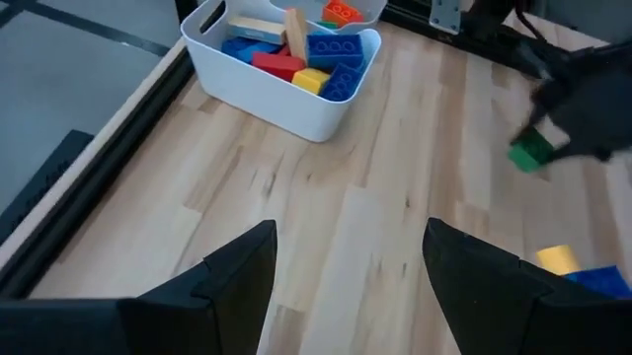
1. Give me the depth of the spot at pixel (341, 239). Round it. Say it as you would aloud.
Thirty-three centimetres
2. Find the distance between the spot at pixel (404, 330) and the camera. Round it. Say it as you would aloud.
Thirty centimetres
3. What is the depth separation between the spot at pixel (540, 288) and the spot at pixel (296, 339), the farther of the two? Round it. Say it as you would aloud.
Twenty-two centimetres
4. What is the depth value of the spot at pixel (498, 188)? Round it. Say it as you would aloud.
Forty-one centimetres
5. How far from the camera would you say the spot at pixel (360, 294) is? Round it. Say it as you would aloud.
Thirty-one centimetres
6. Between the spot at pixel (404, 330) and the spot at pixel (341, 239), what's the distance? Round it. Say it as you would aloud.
Eleven centimetres
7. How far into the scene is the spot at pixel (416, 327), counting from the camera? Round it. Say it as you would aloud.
Thirty centimetres
